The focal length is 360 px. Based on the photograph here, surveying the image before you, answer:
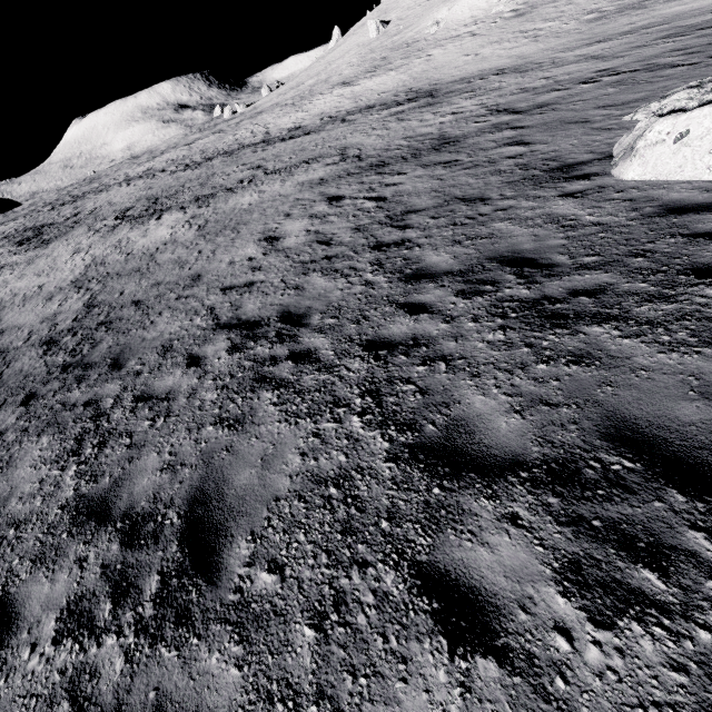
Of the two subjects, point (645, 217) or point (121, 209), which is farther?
point (121, 209)

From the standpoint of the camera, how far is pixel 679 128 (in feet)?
21.0

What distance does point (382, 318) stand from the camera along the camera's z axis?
225 inches

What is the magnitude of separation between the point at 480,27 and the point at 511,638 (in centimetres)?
5235

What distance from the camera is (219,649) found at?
2549mm

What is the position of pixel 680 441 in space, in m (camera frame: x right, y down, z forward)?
(2.48, 0.65, 2.73)

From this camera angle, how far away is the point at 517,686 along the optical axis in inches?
76.4

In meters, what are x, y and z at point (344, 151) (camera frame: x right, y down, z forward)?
(-0.63, -10.96, 19.11)

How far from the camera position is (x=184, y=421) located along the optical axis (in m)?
5.07

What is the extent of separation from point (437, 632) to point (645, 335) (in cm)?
351

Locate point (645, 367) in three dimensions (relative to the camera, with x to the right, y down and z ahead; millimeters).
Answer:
(2752, 111, 3381)

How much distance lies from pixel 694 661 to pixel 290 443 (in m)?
3.36

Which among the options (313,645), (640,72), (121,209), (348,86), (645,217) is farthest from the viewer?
(348,86)

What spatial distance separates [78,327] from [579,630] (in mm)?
13008

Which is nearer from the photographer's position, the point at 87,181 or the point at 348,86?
the point at 348,86

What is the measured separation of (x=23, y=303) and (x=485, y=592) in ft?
65.5

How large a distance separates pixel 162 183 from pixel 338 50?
58.5 meters

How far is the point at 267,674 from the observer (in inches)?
92.0

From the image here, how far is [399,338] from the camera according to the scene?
5.07 m

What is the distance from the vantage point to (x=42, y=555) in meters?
3.81

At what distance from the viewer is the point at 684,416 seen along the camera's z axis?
2.87 meters

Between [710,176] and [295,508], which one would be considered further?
[710,176]

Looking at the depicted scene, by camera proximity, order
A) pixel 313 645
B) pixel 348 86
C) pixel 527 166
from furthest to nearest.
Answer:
pixel 348 86 → pixel 527 166 → pixel 313 645
